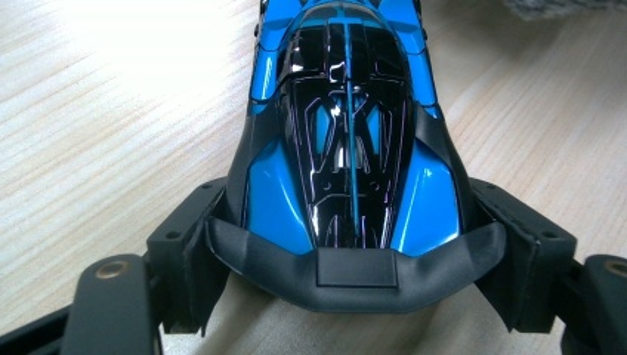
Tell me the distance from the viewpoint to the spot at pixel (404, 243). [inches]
2.7 inches
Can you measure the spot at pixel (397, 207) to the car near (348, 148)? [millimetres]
18 millimetres
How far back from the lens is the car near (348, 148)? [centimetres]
7.6 centimetres
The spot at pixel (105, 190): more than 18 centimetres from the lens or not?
no
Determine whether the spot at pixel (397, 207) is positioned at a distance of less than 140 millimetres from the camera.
yes
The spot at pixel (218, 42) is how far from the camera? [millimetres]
155 millimetres
